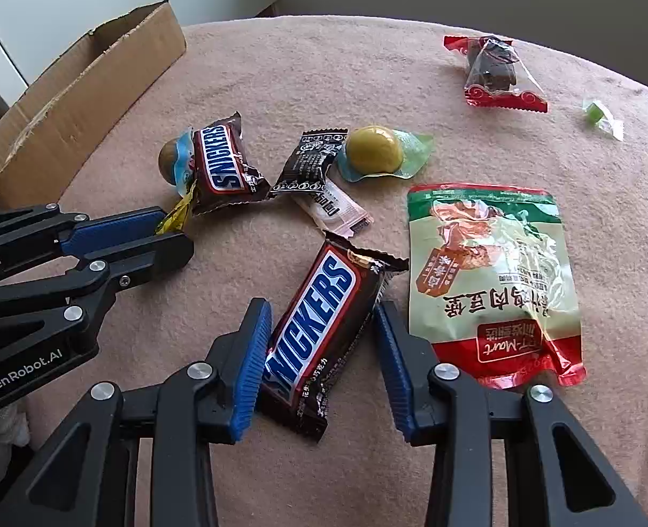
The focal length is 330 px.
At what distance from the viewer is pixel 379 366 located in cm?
12.0

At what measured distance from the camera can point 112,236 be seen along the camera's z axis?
13.7cm

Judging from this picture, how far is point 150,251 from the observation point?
130 mm

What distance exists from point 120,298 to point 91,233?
0.039m

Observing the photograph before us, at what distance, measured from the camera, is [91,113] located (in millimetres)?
201

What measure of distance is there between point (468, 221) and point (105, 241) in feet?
0.560

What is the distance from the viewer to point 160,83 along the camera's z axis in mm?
251

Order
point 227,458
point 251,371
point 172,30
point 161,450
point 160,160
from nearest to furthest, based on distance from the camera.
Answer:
point 161,450 < point 251,371 < point 227,458 < point 160,160 < point 172,30

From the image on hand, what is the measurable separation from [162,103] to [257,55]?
0.093 meters

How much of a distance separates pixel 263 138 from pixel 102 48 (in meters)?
0.346

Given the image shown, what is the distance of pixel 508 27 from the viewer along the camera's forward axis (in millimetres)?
484

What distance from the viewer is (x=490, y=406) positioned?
2.81 inches

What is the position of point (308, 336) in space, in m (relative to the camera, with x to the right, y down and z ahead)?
(-0.005, 0.025, 0.111)

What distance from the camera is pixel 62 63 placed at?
0.251m

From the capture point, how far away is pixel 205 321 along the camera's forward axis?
0.454 feet

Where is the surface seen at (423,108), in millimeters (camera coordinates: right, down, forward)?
(62, -93, 178)

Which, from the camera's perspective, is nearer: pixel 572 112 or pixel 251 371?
pixel 251 371

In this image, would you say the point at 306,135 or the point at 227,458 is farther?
the point at 306,135

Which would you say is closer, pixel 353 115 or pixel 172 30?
pixel 353 115

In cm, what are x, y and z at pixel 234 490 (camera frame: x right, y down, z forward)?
(-3.4, 9.1, 10.4)

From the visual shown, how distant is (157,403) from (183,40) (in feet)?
1.157

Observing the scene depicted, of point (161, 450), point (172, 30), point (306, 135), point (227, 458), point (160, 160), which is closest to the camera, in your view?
point (161, 450)

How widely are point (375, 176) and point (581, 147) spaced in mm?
138
